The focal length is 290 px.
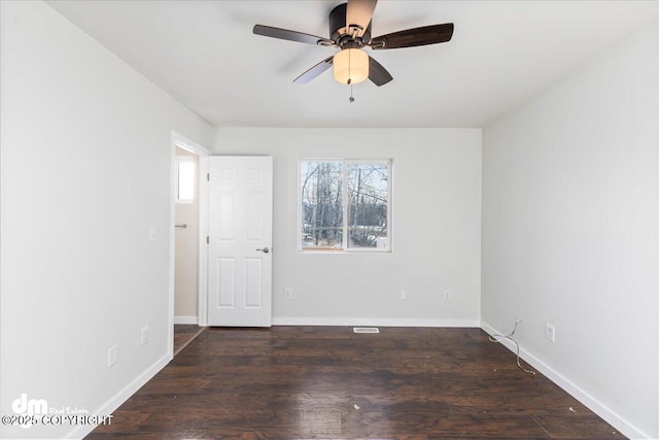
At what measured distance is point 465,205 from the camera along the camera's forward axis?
3666mm

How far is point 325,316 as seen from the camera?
3656mm

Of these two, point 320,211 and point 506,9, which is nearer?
point 506,9

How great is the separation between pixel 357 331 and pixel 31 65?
3.40 meters

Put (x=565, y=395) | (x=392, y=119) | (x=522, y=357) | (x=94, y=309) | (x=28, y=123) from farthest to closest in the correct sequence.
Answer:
1. (x=392, y=119)
2. (x=522, y=357)
3. (x=565, y=395)
4. (x=94, y=309)
5. (x=28, y=123)

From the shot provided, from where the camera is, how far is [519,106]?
2900mm

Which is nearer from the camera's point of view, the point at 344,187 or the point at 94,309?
the point at 94,309

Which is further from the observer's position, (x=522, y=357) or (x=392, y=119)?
(x=392, y=119)

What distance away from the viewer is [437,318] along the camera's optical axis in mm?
3650

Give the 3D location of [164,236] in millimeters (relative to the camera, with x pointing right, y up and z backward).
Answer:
(-1462, -146, -2609)

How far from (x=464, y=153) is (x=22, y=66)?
3.88 metres

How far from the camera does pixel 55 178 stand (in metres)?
1.58

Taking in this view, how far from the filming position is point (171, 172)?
8.86ft

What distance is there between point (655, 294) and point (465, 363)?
1.49 metres

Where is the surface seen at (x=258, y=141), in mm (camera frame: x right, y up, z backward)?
(-877, 973, -3668)

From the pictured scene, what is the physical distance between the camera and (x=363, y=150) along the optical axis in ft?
12.1

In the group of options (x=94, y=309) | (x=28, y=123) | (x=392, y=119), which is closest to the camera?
(x=28, y=123)

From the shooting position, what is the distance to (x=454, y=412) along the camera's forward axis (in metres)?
2.00

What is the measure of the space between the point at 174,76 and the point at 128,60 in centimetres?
32

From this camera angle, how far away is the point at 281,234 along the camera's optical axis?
3672mm

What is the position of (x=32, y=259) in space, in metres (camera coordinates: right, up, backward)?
(-1.48, -0.19, -1.47)

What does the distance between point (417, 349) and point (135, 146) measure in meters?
3.11

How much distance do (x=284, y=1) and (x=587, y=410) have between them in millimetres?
3217
